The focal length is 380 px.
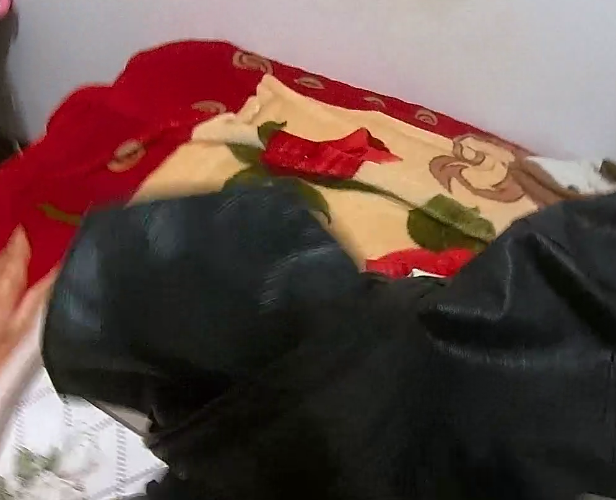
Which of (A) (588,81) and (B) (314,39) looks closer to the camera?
(A) (588,81)

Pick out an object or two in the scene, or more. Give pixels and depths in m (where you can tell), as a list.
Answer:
- black leather jacket [420, 349]
- rose-patterned blanket [407, 163]: 0.489 m

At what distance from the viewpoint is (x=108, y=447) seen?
0.759ft

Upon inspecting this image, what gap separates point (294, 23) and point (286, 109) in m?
0.234

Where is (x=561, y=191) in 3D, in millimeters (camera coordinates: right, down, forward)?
(363, -103, 466)

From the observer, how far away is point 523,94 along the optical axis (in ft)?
1.806

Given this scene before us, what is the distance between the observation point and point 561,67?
0.484 m

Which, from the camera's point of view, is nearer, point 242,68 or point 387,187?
point 387,187

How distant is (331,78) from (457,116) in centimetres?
24.8

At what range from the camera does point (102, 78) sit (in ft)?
2.943

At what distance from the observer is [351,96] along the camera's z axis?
0.623m

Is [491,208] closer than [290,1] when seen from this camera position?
Yes

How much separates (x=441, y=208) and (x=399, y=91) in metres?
0.339

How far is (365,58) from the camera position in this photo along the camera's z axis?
64.0cm

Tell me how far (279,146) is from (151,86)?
30.3 cm

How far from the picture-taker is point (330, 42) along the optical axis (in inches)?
25.34

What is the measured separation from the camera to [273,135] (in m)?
0.509

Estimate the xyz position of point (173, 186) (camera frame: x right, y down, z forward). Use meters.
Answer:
(-0.158, -0.078, 0.424)
